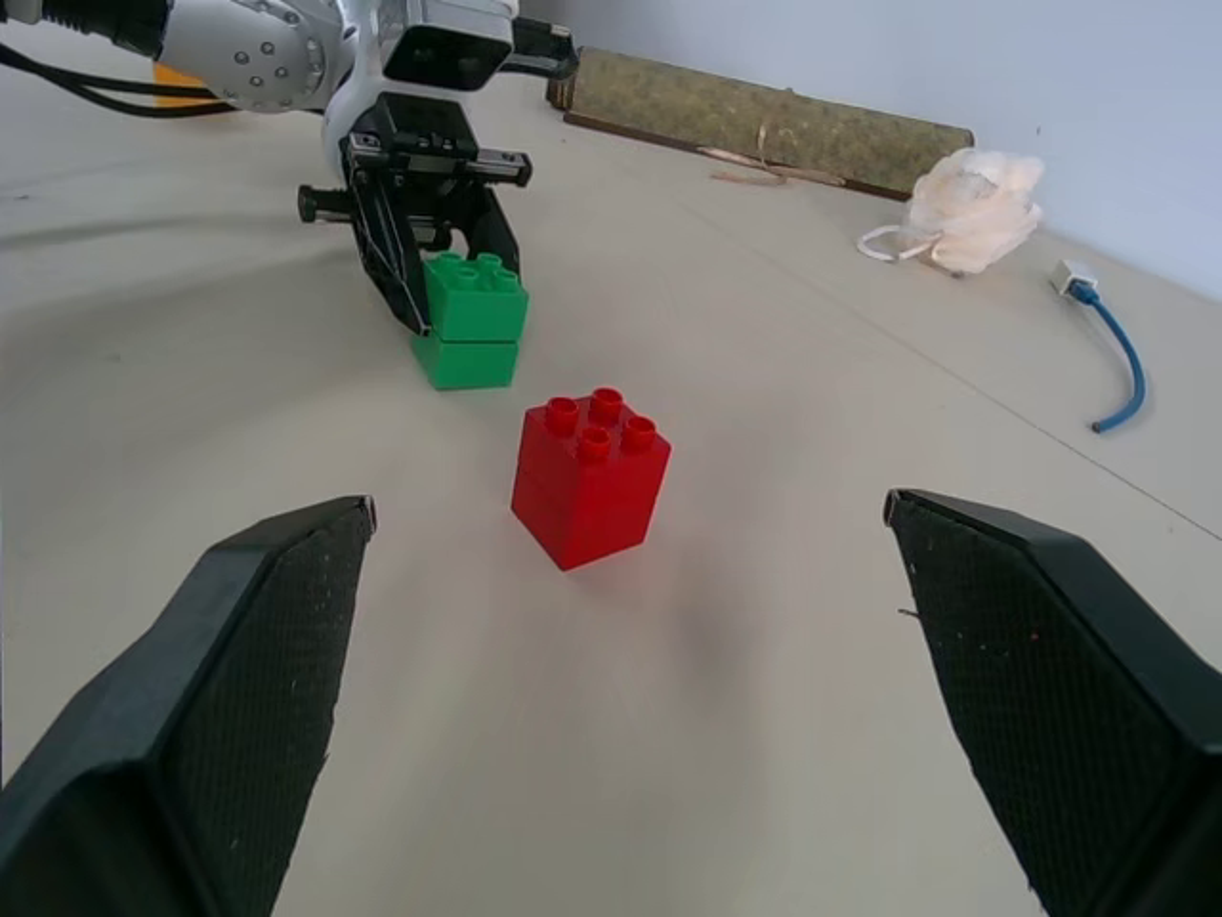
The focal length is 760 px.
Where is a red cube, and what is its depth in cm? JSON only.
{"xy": [587, 474], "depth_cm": 19.8}
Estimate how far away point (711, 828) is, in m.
0.160
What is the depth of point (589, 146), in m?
0.623
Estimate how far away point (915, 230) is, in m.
0.526
